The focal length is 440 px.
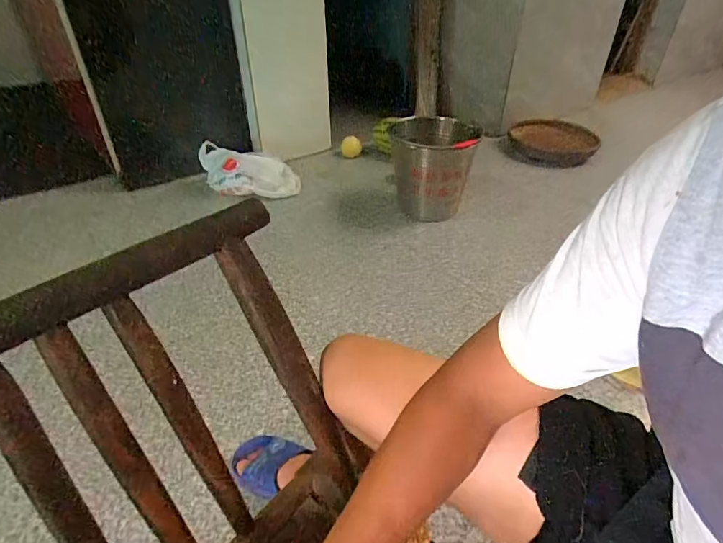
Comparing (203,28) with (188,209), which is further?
(188,209)

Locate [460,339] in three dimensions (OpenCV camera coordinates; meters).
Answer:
(0.255, 0.173, 1.096)

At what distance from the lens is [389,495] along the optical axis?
1.166 feet

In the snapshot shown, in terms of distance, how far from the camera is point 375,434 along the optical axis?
0.462 m

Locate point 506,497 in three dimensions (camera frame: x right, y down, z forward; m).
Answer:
(0.139, 0.217, 0.407)

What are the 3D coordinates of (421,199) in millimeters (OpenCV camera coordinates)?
(218, -254, 1541)

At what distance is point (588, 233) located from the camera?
271 millimetres

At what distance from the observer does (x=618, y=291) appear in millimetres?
257

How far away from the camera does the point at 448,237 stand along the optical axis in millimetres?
1425

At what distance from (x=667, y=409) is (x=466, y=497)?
23.7 cm

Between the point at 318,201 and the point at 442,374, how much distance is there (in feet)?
3.920

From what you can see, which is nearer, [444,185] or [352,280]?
[352,280]

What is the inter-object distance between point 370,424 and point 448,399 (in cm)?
13.3

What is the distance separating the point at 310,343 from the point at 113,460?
0.682 meters

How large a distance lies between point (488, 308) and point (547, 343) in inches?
36.35

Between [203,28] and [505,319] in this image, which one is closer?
[505,319]

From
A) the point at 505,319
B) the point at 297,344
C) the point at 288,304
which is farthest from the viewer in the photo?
the point at 288,304

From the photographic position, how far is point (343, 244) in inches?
52.61

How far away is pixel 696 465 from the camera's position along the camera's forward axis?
0.238 metres

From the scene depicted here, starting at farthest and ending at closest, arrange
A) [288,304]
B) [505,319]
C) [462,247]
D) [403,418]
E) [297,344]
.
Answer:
[462,247] → [288,304] → [297,344] → [403,418] → [505,319]

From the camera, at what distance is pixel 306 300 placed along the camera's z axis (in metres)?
1.163

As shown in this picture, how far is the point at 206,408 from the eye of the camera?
91.7 cm

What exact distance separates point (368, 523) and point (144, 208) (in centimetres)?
130.8
